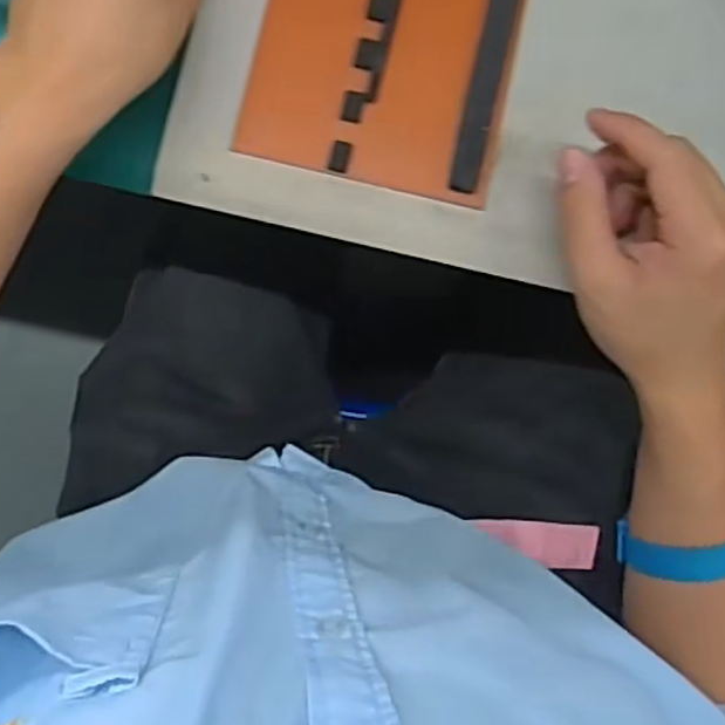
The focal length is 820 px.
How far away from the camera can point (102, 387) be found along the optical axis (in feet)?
1.855

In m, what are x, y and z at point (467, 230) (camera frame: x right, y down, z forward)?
(0.054, -0.068, 0.413)

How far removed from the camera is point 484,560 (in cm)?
43.6

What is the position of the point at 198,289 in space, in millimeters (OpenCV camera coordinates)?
(-110, -50, 560)

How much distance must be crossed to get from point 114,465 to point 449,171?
0.999 ft

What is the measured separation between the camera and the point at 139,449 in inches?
21.88

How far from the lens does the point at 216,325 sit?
56.3 centimetres

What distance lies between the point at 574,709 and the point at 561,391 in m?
0.320

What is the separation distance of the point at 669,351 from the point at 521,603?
13.5 cm

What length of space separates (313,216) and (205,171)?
58 millimetres

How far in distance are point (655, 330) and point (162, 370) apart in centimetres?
32.6

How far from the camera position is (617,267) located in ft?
1.203

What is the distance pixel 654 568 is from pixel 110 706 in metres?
0.284

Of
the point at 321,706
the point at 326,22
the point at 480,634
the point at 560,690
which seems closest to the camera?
the point at 321,706

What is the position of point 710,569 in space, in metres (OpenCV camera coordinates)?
(0.175, 0.103, 0.419)

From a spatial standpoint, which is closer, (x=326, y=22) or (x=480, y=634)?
(x=480, y=634)

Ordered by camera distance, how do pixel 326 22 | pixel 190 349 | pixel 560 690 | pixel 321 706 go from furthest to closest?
pixel 190 349 > pixel 326 22 > pixel 560 690 > pixel 321 706

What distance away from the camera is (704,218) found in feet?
1.108

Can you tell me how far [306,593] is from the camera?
375mm

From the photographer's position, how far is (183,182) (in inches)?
16.20

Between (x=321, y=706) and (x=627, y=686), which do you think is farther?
(x=627, y=686)

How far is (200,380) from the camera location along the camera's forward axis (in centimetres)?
56.1

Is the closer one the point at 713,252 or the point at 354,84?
the point at 713,252
